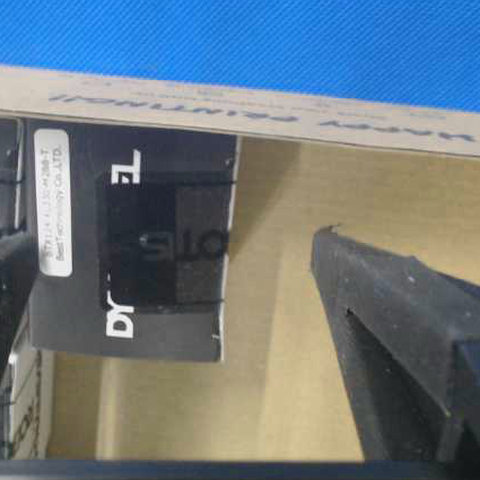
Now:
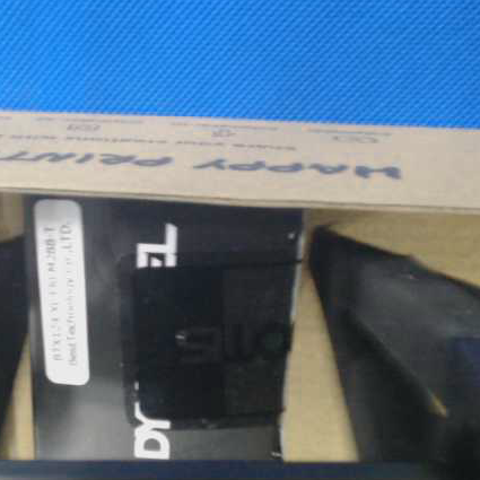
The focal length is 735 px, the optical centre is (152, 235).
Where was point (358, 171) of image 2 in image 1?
[442, 135]
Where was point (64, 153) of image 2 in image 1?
[213, 108]
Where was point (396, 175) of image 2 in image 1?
[472, 139]
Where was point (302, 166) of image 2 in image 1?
[397, 129]
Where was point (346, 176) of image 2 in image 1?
[435, 137]
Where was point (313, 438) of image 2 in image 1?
hidden
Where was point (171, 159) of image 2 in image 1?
[297, 118]
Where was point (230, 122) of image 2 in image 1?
[321, 98]
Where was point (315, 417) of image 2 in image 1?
hidden
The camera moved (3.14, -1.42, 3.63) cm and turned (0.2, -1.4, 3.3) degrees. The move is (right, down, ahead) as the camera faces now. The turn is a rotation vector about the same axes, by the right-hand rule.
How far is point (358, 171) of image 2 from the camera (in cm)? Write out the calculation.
In image 1: (442, 135)
Lens distortion: small
With the camera's turn undone = (442, 135) rotated by (-0.2, 1.4, -3.3) degrees = (457, 119)
Disparity in x = 457 - 358 = 99 px
Pixels from centre = 457 - 152 = 305 px
Depth = (focal length · move right - pixels from centre · move ahead) / disparity = (735 · 3.14 - 305 · 3.63) / 99 = (2307.9 - 1107.15) / 99 = 1200.75 / 99 = 12.1 cm
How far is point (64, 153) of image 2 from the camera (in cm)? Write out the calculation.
In image 1: (213, 108)
Lens distortion: small
With the camera's turn undone = (213, 108) rotated by (-0.2, 1.4, -3.3) degrees = (224, 107)
Disparity in x = 224 - 64 = 160 px
Pixels from centre = 224 - 152 = 72 px
Depth = (focal length · move right - pixels from centre · move ahead) / disparity = (735 · 3.14 - 72 · 3.63) / 160 = (2307.9 - 261.36) / 160 = 2046.54 / 160 = 12.8 cm
